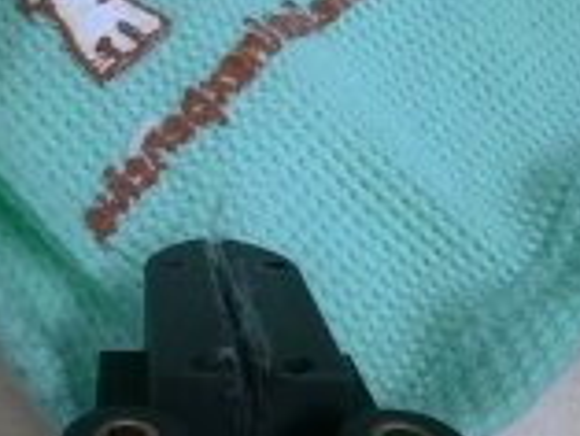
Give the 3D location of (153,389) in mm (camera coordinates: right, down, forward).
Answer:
(-13, 16, 74)

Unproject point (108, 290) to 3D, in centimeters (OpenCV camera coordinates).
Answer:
(-2.2, 0.9, 9.3)

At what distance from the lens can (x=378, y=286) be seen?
4.08 inches

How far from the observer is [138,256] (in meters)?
0.095

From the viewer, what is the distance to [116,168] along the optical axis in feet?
0.321

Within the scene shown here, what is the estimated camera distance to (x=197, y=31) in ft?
0.362

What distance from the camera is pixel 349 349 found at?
10.0 centimetres

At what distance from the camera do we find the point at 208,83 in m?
0.107

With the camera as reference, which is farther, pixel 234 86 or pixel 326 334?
pixel 234 86

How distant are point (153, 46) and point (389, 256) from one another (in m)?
0.041

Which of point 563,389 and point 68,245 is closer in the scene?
point 68,245

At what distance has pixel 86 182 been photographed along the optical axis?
0.096 meters

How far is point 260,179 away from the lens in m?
0.104

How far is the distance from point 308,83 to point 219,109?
14 mm

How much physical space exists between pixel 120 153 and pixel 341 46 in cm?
3.8

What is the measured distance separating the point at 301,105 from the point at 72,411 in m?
0.050

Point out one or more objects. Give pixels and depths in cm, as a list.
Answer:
- cloth [397, 53]: 12.2 cm
